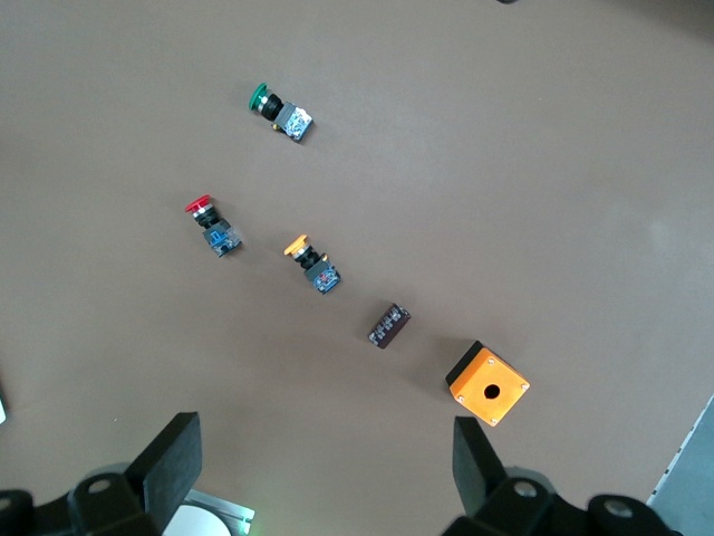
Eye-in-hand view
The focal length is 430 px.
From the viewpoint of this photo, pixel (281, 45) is 55.3cm away.
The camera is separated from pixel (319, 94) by 56.5cm.
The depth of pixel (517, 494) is 10.3cm.
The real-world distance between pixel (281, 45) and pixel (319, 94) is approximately 7.7cm.
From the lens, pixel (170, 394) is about 63.7cm away.
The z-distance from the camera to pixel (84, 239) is 59.4cm.
